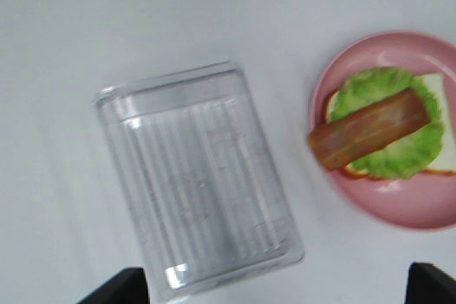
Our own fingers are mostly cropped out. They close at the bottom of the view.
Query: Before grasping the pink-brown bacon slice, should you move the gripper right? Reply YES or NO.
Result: YES
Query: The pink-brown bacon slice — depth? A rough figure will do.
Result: 41 cm.
